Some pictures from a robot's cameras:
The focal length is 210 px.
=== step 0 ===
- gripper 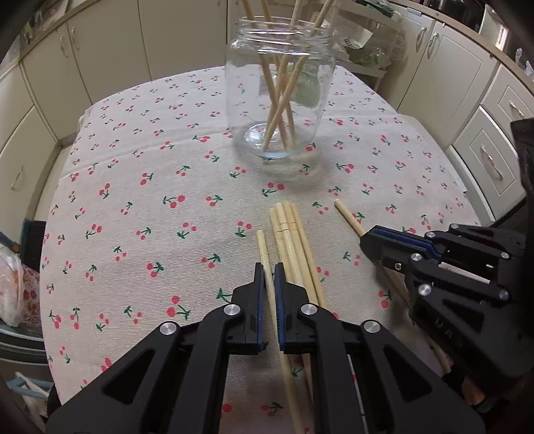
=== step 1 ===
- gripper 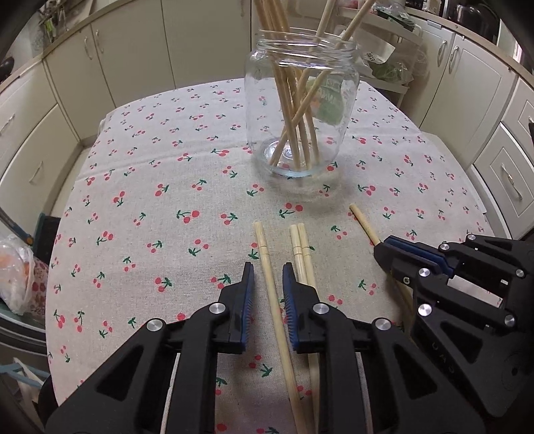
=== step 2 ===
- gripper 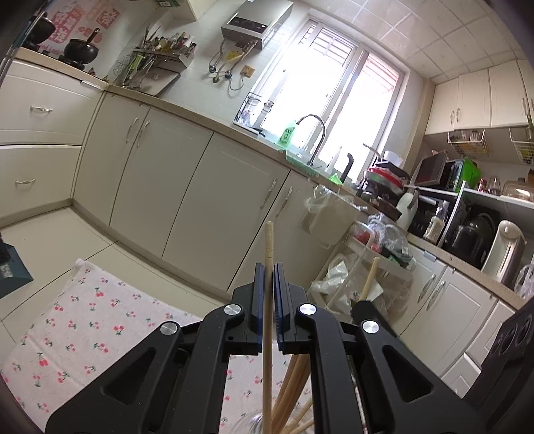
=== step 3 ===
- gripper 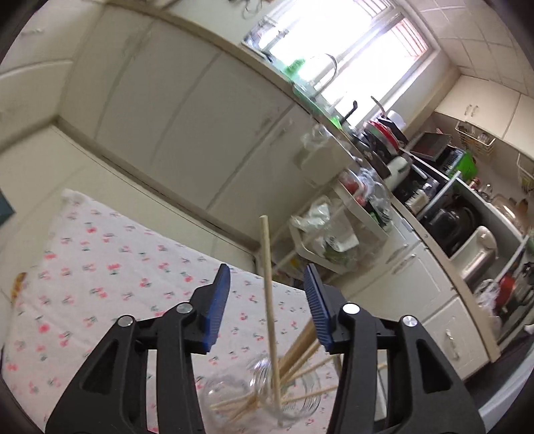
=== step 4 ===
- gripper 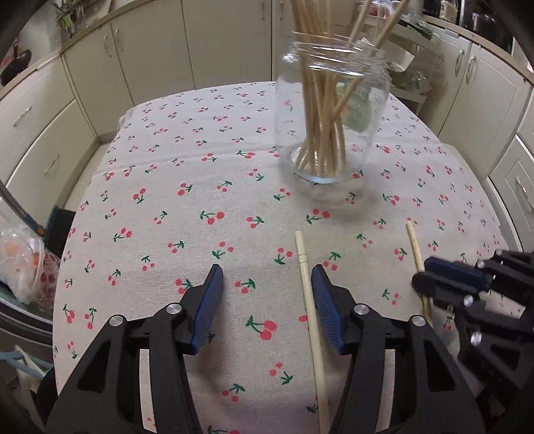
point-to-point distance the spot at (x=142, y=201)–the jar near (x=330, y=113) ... 17 centimeters.
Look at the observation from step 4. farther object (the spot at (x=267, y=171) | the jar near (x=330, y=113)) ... The spot at (x=267, y=171).
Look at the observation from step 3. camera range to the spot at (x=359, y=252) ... 95 centimeters.
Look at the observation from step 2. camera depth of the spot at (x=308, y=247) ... 92 centimeters.
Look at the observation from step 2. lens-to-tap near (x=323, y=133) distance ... 122 centimeters.
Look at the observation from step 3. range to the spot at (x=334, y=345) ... 6 centimeters.
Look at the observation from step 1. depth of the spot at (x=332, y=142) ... 16 centimeters.
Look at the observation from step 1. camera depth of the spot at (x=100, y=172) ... 18 centimeters.
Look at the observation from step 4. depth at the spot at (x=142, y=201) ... 16 centimeters.
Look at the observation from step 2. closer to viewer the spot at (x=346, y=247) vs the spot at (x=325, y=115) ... The spot at (x=346, y=247).
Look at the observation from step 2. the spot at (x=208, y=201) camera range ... 88 centimeters.
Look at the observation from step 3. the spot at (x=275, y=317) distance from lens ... 35 centimeters.
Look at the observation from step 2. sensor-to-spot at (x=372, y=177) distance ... 118 centimeters.
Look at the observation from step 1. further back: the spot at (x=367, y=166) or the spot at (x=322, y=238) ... The spot at (x=367, y=166).
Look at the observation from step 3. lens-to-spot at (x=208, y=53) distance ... 59 centimeters.
